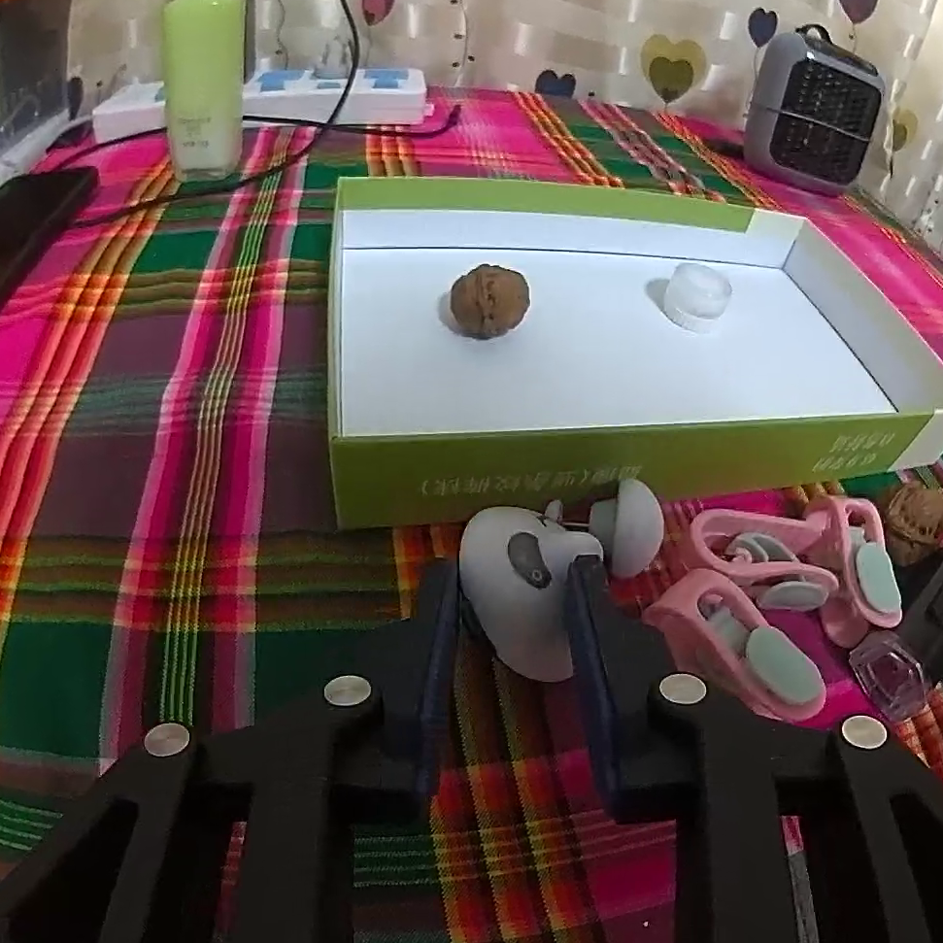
Q1. Moving your eyes upward from the bottom of the picture, which do you hit first: the walnut or the grey panda toy?
A1. the grey panda toy

Q2. Suppose a haze effect is added that grows stronger toward the bottom of the picture; which of the grey panda toy or the walnut looks hazier?
A2. the grey panda toy

